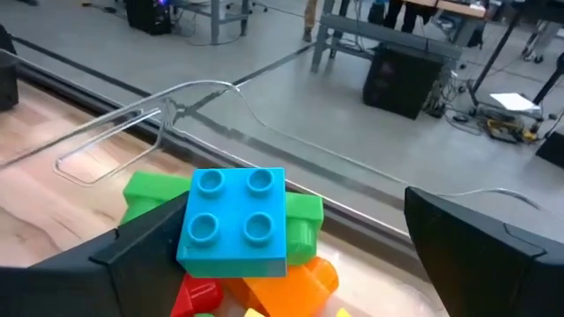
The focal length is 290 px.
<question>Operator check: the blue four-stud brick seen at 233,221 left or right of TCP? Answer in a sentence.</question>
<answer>The lateral correction needed for the blue four-stud brick seen at 233,221 is to the left.</answer>
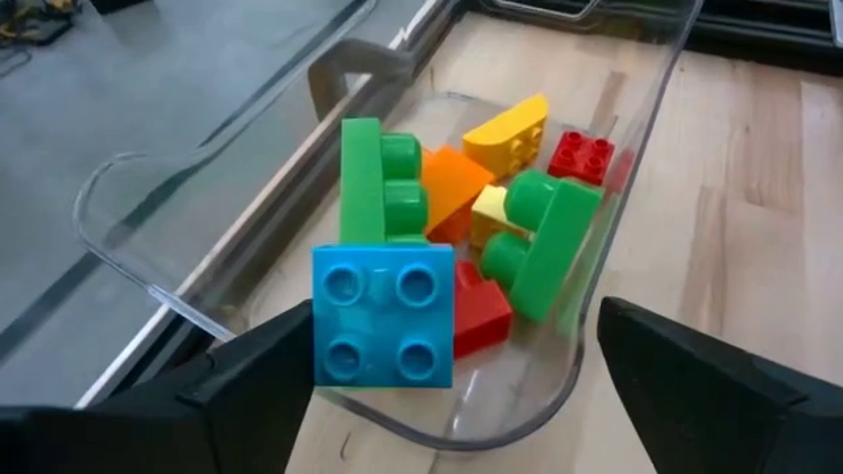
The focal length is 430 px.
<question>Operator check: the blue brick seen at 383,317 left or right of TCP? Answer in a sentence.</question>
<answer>The lateral correction needed for the blue brick seen at 383,317 is to the left.</answer>
